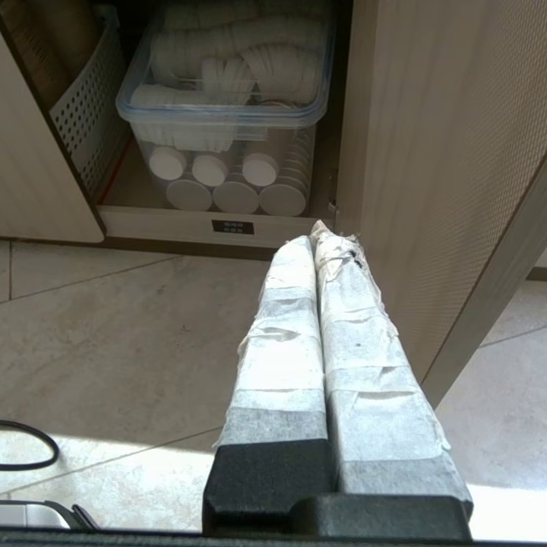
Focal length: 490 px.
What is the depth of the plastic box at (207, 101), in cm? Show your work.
Real span ≈ 30.4 cm
Edges: (117, 96), (325, 109)
Span in the image = √((325 - 117)² + (109 - 96)²) = 208 px
Distance from the camera = focal length × real span / span in the image = 490 × 30.4 / 208 = 71.6 cm
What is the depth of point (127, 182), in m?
0.92
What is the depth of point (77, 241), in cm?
96.3
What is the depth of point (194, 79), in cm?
75.2
